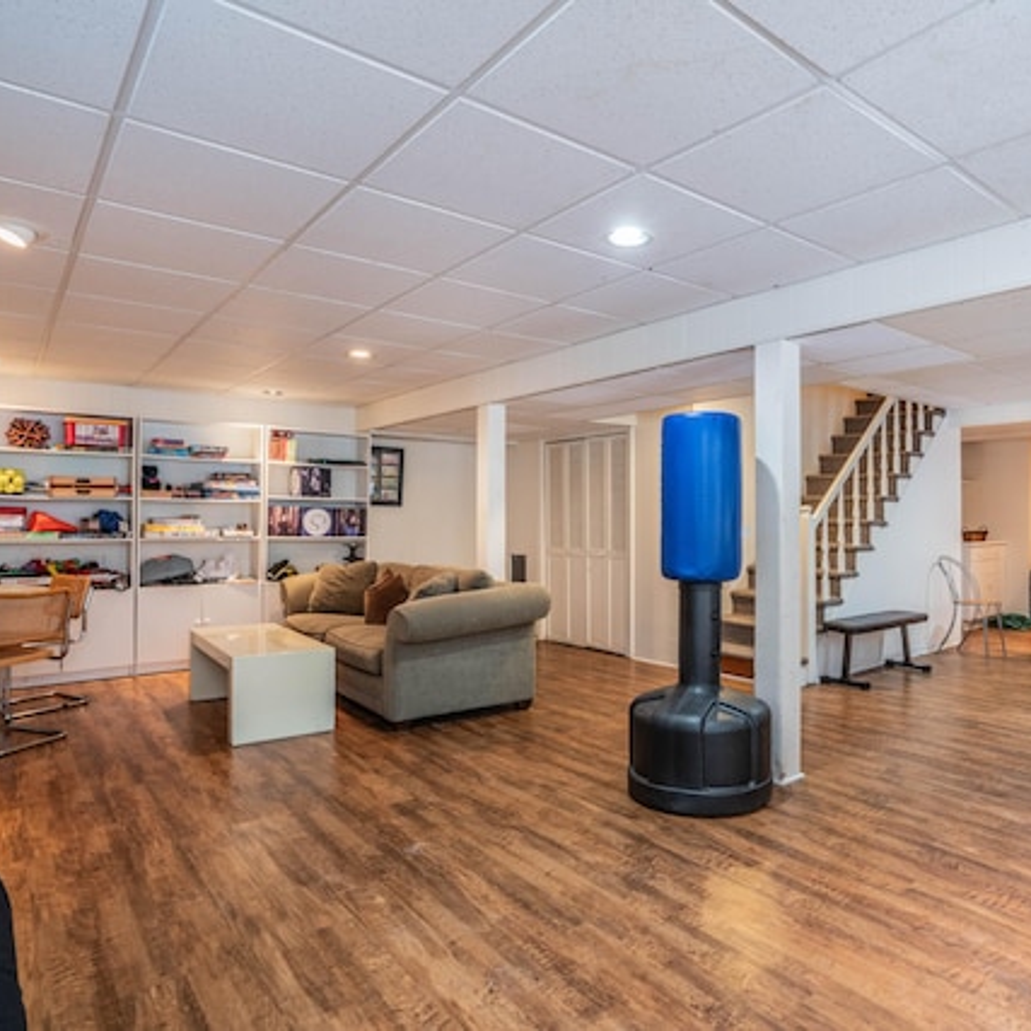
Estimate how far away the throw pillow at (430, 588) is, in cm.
477.9
